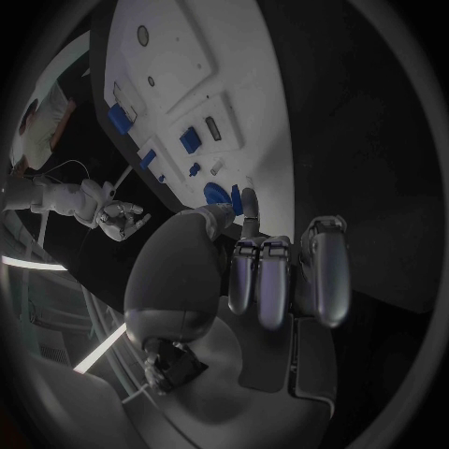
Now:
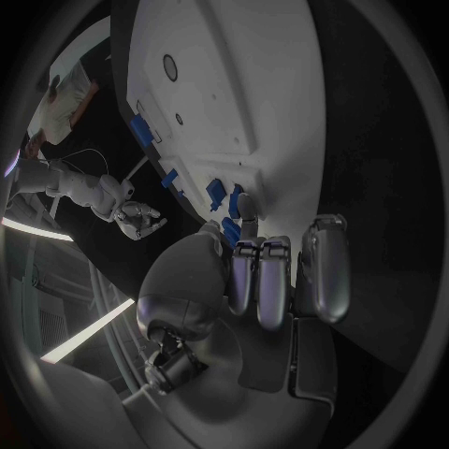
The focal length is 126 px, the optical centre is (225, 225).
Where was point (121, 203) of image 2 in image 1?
[103, 205]
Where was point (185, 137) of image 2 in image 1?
[158, 99]
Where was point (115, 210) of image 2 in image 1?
[97, 213]
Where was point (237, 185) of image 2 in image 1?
[208, 119]
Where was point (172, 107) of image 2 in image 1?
[145, 73]
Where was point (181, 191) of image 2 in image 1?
[162, 176]
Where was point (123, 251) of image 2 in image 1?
[115, 268]
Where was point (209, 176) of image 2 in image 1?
[182, 130]
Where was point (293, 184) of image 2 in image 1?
[256, 85]
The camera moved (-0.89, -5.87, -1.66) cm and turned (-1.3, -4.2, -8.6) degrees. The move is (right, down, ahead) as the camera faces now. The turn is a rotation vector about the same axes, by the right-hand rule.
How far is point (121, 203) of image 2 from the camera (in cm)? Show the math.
Same point in image 1: (103, 205)
Lens distortion: too large to triangulate
Depth ≈ 32.4 cm
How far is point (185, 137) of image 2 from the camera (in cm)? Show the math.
Same point in image 1: (158, 99)
Lens distortion: too large to triangulate
Depth ≈ 13.9 cm
